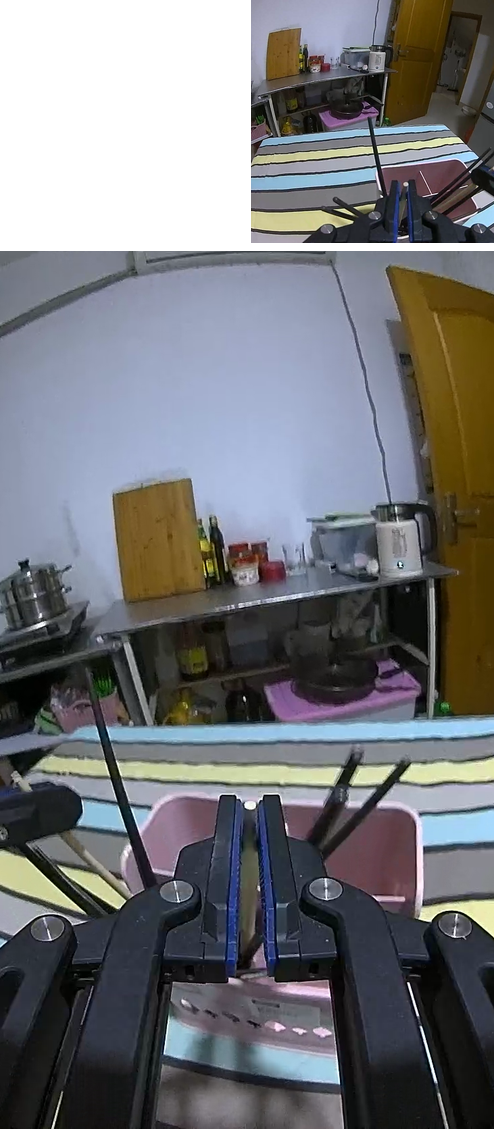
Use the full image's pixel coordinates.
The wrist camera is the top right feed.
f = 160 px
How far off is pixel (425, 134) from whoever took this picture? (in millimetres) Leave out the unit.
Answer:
542
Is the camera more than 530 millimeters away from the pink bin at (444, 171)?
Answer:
No
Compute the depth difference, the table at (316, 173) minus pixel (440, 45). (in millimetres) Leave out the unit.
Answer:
-1339
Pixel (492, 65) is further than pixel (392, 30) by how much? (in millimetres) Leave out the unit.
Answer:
607
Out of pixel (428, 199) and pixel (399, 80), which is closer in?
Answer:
pixel (428, 199)
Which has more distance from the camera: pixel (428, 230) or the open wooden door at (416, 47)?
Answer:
open wooden door at (416, 47)
